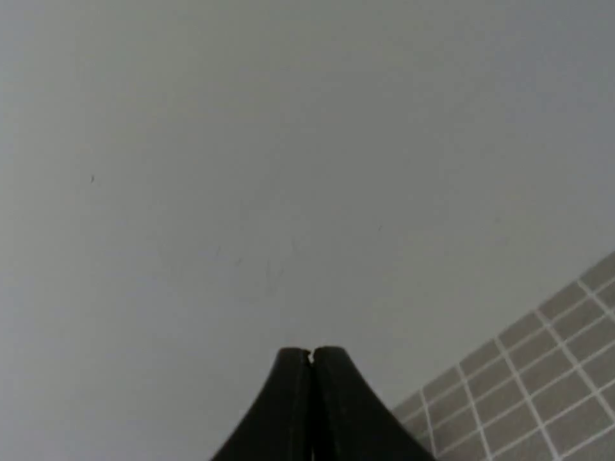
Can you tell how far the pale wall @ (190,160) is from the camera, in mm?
The camera is 478mm from the pale wall @ (190,160).
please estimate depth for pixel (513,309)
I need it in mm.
Close to 551mm.
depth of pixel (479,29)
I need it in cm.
Depth: 44.6cm.
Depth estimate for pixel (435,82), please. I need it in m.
I'd estimate 0.461m.
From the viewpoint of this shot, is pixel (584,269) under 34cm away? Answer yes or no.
No.
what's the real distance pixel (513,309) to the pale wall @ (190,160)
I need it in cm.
It's about 32.7cm.
